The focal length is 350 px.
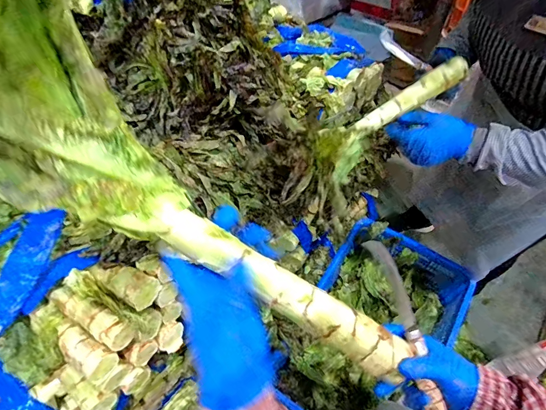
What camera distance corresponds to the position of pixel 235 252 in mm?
288

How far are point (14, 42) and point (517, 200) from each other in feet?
2.960

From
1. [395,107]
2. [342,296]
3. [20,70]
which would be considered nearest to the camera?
[20,70]

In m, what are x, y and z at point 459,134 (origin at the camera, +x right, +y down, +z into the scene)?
(0.308, -0.116, 0.542)

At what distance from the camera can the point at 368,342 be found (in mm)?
333

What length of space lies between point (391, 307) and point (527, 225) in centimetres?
49.9

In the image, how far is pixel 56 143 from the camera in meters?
0.233

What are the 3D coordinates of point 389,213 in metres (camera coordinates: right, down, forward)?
(0.536, 0.038, 1.547)

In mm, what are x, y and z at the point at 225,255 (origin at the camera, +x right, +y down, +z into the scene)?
(-37, 41, 287)

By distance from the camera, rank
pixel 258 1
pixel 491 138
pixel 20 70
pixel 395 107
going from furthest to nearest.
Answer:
pixel 258 1, pixel 395 107, pixel 491 138, pixel 20 70

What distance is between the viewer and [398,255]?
3.705ft

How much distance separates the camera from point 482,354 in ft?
3.772

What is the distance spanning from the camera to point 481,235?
92.2 centimetres

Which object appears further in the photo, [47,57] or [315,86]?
[315,86]

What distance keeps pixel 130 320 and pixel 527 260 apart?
4.509ft

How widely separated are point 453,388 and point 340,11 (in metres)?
1.884

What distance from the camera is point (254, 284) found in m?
0.298

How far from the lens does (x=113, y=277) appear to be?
599 mm

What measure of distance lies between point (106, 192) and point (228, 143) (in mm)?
423

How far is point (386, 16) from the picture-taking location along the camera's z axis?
65.13 inches

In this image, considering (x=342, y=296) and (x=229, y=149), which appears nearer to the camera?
(x=229, y=149)

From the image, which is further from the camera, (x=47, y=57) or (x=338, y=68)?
(x=338, y=68)

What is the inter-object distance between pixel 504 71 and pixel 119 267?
0.739 metres
